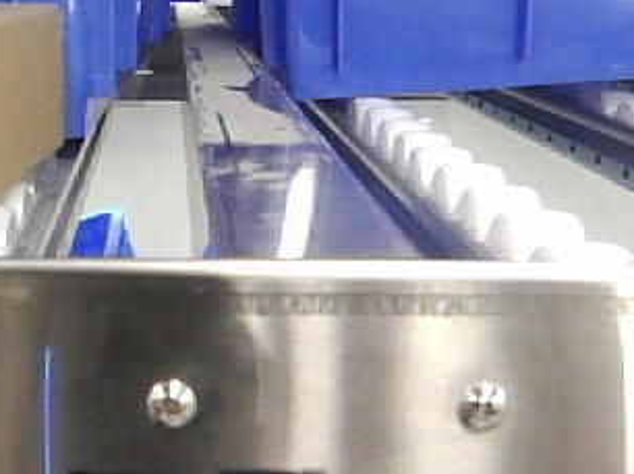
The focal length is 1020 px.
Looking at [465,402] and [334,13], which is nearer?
[465,402]

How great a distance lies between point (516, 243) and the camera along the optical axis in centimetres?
33.4

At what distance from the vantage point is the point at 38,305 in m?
0.185

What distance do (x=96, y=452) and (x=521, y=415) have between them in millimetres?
82

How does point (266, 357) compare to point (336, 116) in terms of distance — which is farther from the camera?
point (336, 116)

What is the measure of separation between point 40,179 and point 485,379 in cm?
21.9

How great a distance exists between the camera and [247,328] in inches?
7.64

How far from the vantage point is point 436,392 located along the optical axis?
20.0 cm

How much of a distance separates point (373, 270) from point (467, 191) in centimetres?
19.7

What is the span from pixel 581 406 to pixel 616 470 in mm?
15

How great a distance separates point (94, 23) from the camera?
1.410 feet

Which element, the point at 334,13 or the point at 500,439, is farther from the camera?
the point at 334,13

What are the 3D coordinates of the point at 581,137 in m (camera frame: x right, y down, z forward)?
(0.152, -0.058, 0.626)

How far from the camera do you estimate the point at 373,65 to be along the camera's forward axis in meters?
0.574

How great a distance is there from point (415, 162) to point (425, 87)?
162mm

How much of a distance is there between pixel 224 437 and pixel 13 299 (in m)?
0.049

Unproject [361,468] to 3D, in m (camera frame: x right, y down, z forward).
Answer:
(0.009, 0.045, 0.201)

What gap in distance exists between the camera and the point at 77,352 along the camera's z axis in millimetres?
188

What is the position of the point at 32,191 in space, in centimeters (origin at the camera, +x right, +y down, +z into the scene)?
(-10.0, -1.6, 35.2)

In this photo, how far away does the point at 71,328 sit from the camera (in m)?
0.187

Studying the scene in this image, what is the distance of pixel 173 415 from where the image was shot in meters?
0.193
